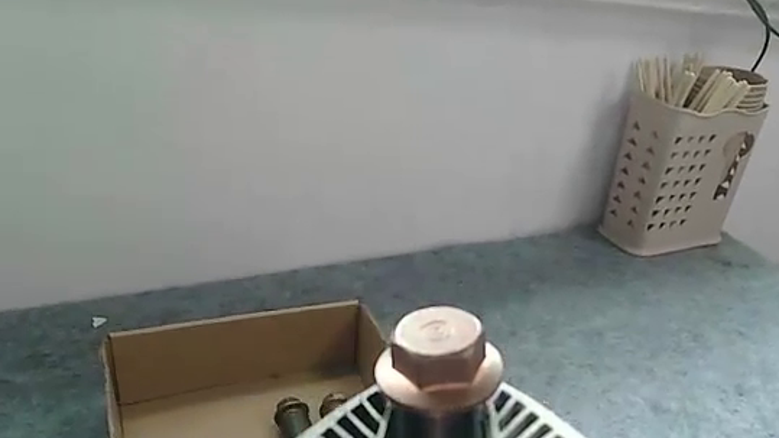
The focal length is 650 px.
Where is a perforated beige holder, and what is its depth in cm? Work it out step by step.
Position in the image: (682, 158)
Edges: (663, 252), (697, 113)
Size in pixels = √((697 − 663)² + (252 − 113)²) = 143 px
Actual size ≈ 15.1 cm
Depth = focal length × actual size ÷ size in pixels = 650 × 15.1 ÷ 143 = 68.6 cm
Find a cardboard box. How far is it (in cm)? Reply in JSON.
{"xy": [194, 382], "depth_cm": 40.3}
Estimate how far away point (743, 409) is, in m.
0.48
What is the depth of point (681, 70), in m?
0.66
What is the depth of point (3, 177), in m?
0.41
